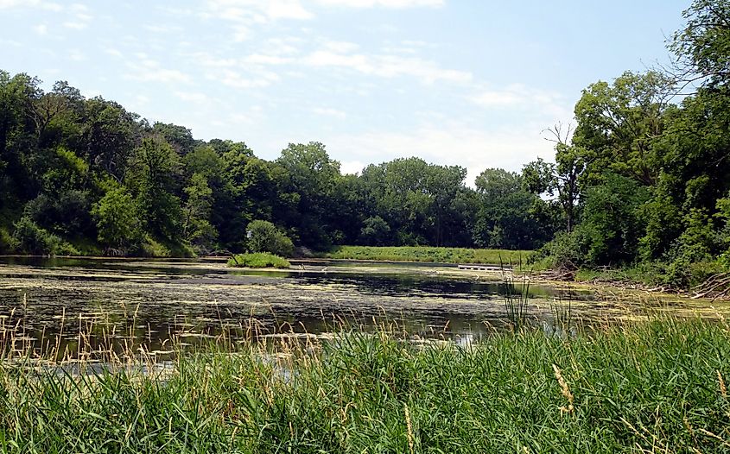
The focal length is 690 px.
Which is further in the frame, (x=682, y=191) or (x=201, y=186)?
(x=201, y=186)

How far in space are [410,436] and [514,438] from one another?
1269mm

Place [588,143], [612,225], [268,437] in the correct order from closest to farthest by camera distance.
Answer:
1. [268,437]
2. [612,225]
3. [588,143]

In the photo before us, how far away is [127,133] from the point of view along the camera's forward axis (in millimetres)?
67375

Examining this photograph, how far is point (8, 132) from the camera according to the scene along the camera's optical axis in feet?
187

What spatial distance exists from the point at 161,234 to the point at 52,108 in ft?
49.2

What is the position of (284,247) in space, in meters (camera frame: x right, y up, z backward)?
(-8.29, -2.09, -71.69)

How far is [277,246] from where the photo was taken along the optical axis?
7062 cm

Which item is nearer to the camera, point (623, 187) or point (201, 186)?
point (623, 187)

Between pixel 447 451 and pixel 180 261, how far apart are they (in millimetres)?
48267

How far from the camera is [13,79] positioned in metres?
60.1

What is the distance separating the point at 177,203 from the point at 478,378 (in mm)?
61919

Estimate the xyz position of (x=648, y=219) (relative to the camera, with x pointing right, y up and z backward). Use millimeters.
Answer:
(13994, 363, -34312)

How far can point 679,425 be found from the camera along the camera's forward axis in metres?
5.15

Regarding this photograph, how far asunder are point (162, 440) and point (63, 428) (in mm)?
768

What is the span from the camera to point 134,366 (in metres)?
7.10

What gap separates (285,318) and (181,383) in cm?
1026

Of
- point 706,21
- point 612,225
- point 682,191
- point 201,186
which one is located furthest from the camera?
point 201,186

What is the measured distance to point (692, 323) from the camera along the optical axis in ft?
29.1

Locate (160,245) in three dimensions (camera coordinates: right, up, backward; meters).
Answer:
(-17.72, -1.61, -60.12)

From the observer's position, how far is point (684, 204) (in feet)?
94.3

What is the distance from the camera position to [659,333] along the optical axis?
26.8ft

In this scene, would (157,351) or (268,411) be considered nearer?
(268,411)
